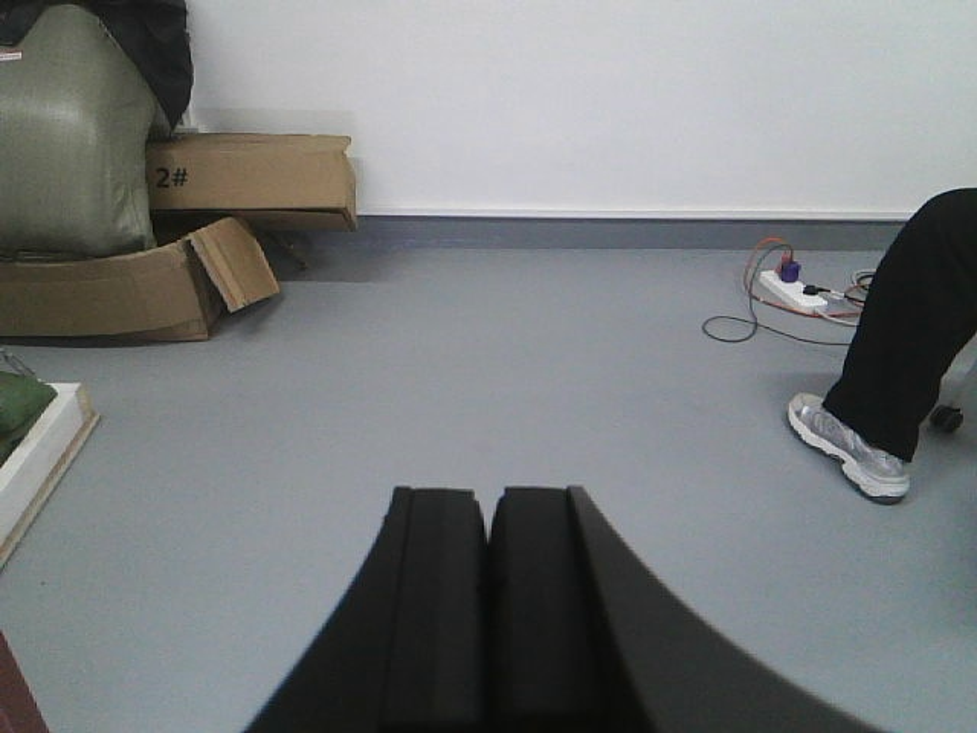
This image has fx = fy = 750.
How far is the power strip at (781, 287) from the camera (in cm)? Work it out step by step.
True size ≈ 20.7 cm
Endpoints: (759, 276), (824, 309)
Apparent size = √((824 − 759)² + (309 − 276)²) = 73 px
Depth = focal length × true size / apparent size = 750 × 20.7 / 73 = 212.7 cm
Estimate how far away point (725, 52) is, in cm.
207.8
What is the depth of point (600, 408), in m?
1.690
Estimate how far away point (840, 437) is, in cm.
152.3
